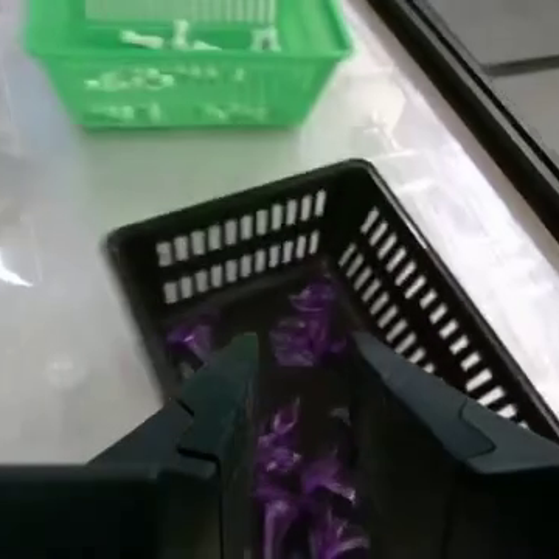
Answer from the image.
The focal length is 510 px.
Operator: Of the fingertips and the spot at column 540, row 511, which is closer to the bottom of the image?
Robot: The spot at column 540, row 511 is nearer the bottom of the image than the fingertips.
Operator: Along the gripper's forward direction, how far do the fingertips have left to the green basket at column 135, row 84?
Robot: Measured along the approach axis, the fingertips are short of the green basket at column 135, row 84 by 16.5 centimeters.
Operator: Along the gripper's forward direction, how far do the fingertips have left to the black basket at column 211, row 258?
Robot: Measured along the approach axis, the fingertips are short of the black basket at column 211, row 258 by 9.8 centimeters.
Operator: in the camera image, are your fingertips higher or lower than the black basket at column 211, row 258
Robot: In the camera image, the fingertips appear lower than the black basket at column 211, row 258.
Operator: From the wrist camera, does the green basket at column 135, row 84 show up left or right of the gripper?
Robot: In this image, the green basket at column 135, row 84 sits on the gripper's left.
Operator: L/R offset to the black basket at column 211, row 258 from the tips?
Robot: For the fingers to line up with the black basket at column 211, row 258, the hand should shift 3.3 centimeters to the left.
